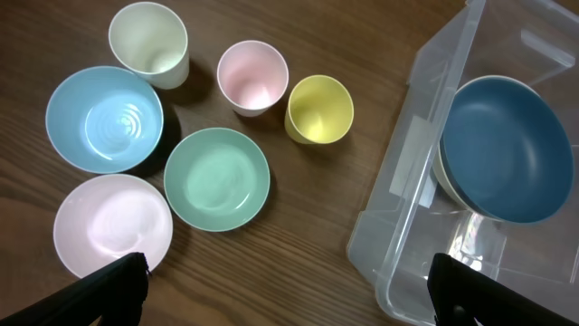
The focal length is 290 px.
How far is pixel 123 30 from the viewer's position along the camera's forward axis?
311 millimetres

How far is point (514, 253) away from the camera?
43.8 centimetres

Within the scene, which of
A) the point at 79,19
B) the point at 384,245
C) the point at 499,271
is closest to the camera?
the point at 384,245

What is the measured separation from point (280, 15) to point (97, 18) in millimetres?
236

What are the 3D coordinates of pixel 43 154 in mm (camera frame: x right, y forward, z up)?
(-294, 348, 11)

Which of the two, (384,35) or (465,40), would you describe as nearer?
(465,40)

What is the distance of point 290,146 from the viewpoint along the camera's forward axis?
1.316ft

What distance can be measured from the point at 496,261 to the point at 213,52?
517 mm

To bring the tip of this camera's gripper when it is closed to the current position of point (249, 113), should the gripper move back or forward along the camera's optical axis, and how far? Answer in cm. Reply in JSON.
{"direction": "forward", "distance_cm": 26.1}

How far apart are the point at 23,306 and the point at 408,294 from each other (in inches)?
17.35

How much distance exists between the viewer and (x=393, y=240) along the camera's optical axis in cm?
28.3

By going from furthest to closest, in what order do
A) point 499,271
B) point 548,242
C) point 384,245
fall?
point 499,271, point 548,242, point 384,245

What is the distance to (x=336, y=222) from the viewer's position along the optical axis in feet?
1.33

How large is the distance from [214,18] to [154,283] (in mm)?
351

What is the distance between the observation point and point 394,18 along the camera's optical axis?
1.460ft

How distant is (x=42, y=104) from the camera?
352 millimetres

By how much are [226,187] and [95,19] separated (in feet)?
0.89

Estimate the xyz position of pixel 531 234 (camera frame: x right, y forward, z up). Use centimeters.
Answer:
(35.2, 42.3, -10.3)

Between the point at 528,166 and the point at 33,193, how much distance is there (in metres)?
0.66

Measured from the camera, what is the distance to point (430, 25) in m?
0.46

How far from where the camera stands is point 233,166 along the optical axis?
1.256 feet

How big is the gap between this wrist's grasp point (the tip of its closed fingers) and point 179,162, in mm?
285

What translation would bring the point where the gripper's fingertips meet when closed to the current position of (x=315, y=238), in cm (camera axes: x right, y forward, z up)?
(3.6, 30.2, -6.7)

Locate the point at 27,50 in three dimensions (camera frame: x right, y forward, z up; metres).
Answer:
(-0.318, 0.353, 0.138)

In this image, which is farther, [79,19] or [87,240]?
[79,19]

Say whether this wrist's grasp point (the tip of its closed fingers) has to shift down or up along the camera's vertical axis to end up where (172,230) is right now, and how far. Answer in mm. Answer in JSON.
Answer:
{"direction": "down", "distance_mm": 45}

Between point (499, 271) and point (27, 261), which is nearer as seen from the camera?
point (27, 261)
